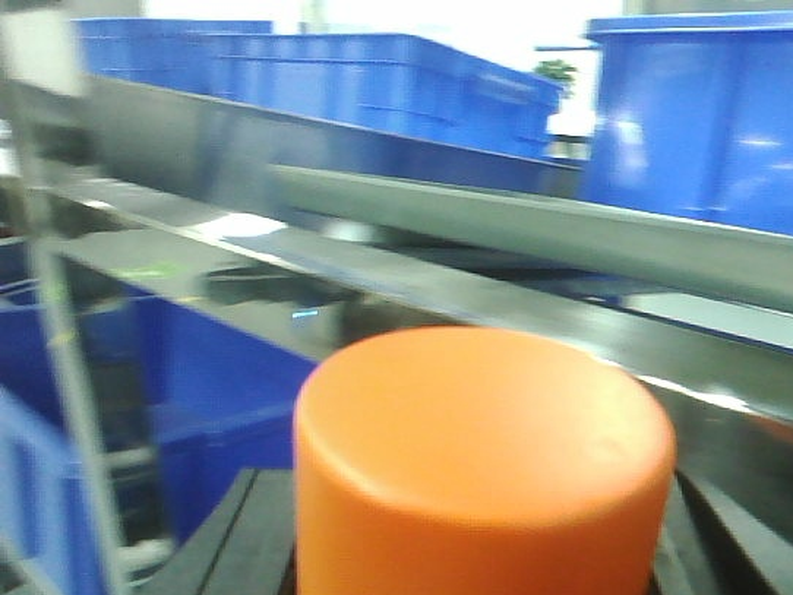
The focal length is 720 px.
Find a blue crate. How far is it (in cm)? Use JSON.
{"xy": [401, 84], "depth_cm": 85.5}
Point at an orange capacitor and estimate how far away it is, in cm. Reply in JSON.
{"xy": [486, 468], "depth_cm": 7.2}
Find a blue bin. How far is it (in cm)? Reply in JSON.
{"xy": [787, 123], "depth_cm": 55.3}
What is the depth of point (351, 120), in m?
0.90
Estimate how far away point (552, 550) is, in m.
0.07
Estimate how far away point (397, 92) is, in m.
0.86
